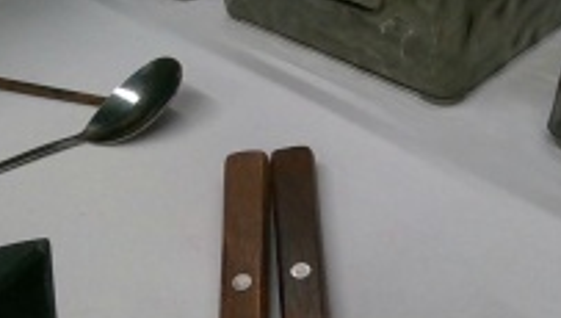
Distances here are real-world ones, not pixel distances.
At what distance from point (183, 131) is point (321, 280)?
109 mm

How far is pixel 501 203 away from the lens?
0.661 ft

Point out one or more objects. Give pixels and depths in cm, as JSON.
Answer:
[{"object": "spoon", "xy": [109, 117], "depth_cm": 25.4}]

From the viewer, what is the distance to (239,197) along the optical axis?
20.2 centimetres

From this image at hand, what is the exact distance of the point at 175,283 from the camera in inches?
7.54

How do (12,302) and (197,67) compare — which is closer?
(12,302)

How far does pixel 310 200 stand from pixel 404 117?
0.221ft

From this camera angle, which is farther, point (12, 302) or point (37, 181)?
point (37, 181)

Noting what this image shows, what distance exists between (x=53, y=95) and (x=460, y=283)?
0.690 feet

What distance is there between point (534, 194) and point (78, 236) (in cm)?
16.0

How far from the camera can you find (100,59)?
0.316 m

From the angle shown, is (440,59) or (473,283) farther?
(440,59)

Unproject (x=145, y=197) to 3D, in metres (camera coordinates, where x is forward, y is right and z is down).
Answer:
(0.226, -0.051, 0.015)

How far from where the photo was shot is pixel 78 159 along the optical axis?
0.251 m

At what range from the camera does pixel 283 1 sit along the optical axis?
28.9 cm

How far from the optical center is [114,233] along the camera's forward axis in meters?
0.213

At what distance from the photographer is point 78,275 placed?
19.9 centimetres

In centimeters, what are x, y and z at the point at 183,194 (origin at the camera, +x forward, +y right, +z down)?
(22.5, -3.6, 1.4)
